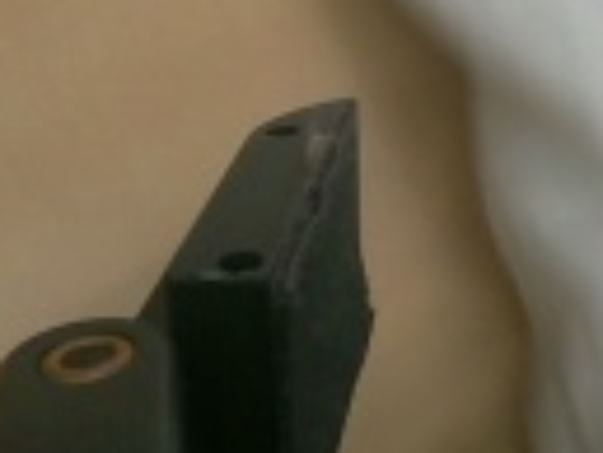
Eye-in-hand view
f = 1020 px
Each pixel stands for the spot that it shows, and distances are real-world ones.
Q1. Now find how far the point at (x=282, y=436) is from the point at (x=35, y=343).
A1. 0.7 inches.

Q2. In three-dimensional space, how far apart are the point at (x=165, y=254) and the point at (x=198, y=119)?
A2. 0.9 inches.

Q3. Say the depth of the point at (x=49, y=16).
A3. 6.9 inches.

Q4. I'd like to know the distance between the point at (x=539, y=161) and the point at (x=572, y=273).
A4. 0.7 inches.

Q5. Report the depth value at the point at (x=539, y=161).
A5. 5.3 inches.

